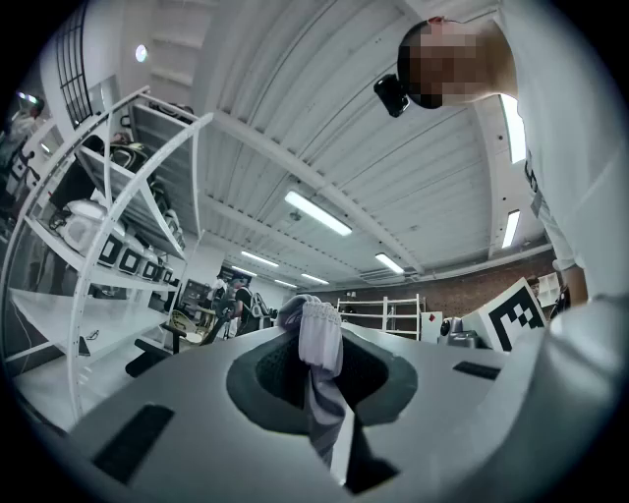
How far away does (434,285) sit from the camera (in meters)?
3.58

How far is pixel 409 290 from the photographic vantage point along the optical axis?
4142 millimetres

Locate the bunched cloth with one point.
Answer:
(318, 344)

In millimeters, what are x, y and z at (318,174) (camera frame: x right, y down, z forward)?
(54, -1039, 1906)

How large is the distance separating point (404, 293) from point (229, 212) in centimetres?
535.0

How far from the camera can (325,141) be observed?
4.912 ft

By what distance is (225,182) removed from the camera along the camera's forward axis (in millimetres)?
2307

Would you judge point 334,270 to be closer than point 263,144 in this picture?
No

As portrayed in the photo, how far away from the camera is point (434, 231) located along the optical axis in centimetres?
239.4

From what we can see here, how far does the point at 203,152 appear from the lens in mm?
1693

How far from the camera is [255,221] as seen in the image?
3.22 m

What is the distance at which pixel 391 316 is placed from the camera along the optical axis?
3838 mm

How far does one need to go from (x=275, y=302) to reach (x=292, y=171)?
17.144ft

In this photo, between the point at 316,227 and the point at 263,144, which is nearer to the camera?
the point at 263,144

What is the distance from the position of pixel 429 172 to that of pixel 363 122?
104.1cm

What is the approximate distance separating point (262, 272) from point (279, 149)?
4.78 metres

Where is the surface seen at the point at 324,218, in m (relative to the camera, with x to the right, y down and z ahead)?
(0.149, -0.478, 2.220)

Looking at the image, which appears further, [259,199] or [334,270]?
[334,270]
